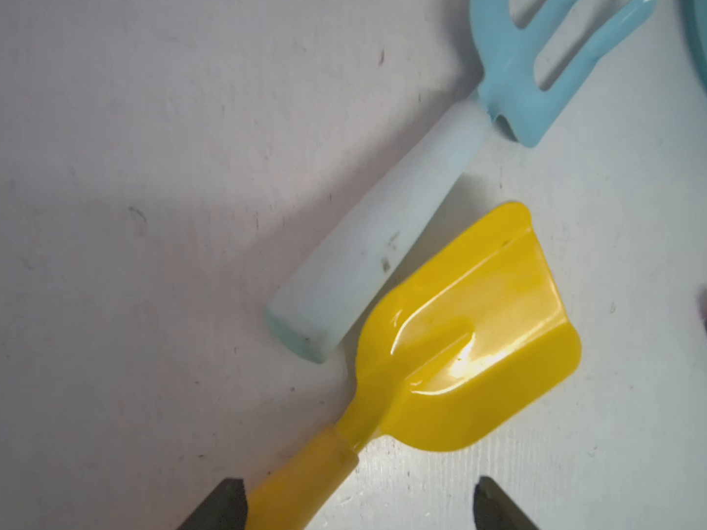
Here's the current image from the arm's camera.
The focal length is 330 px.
the pale blue fork near column 376, row 239 lateral side vs the fingertips: right
lateral gap from the gripper to the yellow scoop near column 468, row 351: right: 2 inches
the pale blue fork near column 376, row 239 vert. offset from the gripper's centerline, wrist cam: up: 2 inches
